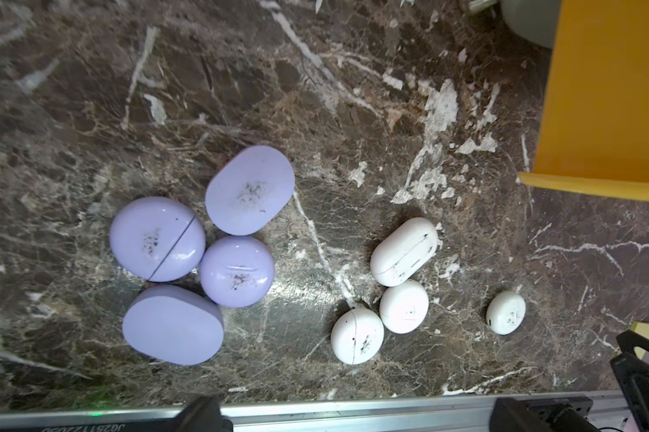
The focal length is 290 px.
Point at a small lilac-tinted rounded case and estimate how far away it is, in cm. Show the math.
Pixel: (250, 189)
Edge pixels: (215, 224), (284, 156)
Span in pixels = √((284 − 215)² + (224 − 156)²) = 97 px
True span ≈ 5.8 cm
Distance = focal length × true span / span in pixels = 290 × 5.8 / 97 = 17.3 cm
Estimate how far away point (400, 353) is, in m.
0.304
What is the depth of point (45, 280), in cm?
17.2
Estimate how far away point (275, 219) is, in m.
0.215
